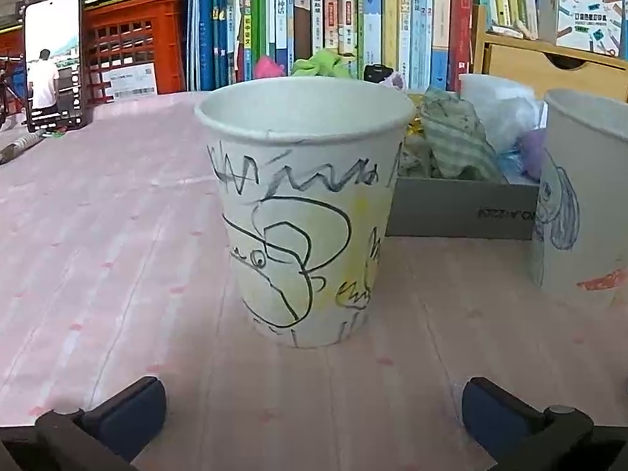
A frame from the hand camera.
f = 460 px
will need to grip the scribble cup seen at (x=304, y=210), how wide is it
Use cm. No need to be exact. About 6 cm.
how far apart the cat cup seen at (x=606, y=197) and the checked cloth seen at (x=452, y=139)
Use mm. About 83 mm.
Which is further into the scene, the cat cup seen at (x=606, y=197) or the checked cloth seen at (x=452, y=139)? The checked cloth.
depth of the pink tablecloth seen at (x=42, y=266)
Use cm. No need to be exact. About 22 cm.
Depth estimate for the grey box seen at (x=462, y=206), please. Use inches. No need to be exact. About 9 in.
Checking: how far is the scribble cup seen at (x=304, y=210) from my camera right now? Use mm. About 137 mm.
